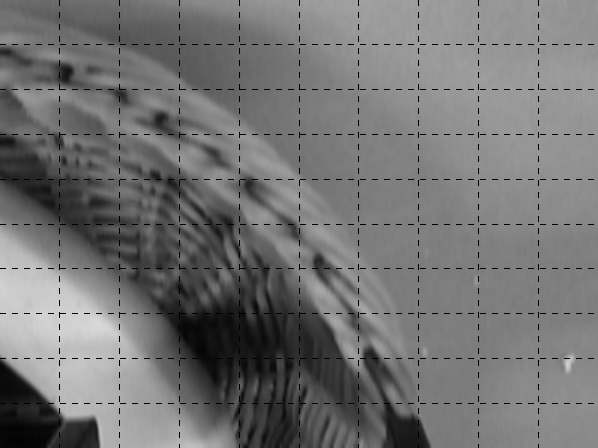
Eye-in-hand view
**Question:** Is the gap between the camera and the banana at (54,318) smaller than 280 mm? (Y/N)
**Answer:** Y

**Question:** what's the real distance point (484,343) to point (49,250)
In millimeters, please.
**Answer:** I'd say 149 mm.

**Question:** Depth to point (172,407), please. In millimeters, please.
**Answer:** It's 187 mm away.

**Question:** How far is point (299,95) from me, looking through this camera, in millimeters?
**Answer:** It's about 211 mm away.

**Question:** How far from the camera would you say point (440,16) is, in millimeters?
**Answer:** The camera is 205 mm from point (440,16).

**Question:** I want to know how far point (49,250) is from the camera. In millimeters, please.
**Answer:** About 179 mm from the camera.

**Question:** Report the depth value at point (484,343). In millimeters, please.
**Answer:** I'd estimate 244 mm.

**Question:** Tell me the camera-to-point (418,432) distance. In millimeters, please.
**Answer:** I'd say 148 mm.

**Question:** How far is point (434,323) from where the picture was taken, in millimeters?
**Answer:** It's about 240 mm away.

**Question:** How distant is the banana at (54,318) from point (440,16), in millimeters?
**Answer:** About 139 mm.

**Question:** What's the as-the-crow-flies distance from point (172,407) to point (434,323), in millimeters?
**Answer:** Somewhere around 98 mm.

